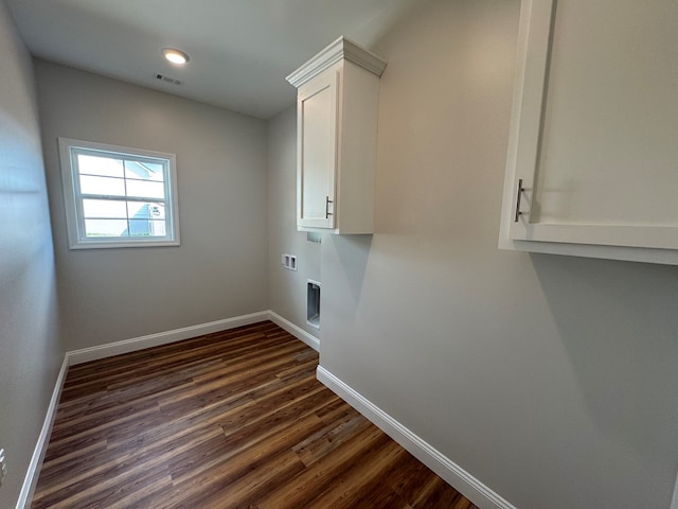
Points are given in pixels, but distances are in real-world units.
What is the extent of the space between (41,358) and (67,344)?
999 millimetres

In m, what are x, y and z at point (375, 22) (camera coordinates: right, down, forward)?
(0.23, -1.47, 1.71)

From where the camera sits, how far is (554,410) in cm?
110

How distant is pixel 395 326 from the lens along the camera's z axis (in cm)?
171

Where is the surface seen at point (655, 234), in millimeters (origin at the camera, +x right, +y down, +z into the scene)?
(801, -50, 682)

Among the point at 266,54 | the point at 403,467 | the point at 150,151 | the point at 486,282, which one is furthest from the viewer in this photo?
the point at 150,151

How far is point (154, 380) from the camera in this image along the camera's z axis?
2346 millimetres

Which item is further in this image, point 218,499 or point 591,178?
point 218,499

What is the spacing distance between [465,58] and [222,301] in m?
3.32

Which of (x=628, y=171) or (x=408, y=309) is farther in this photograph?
(x=408, y=309)

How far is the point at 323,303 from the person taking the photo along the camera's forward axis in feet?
7.56

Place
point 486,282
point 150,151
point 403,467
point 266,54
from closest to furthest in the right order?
point 486,282 → point 403,467 → point 266,54 → point 150,151

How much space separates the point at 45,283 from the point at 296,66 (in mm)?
2549

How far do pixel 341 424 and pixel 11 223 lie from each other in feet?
7.21

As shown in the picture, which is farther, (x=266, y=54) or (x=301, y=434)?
(x=266, y=54)

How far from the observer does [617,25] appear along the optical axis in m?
0.73

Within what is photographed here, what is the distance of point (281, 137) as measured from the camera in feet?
10.5

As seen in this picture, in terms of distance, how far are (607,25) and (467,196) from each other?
2.23ft

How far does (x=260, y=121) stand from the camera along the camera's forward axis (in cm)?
339

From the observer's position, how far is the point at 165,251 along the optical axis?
2.94m

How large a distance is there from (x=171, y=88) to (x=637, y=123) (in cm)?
340

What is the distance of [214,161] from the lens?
123 inches

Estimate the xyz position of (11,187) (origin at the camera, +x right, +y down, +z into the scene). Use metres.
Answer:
(-1.69, -0.35, 1.39)
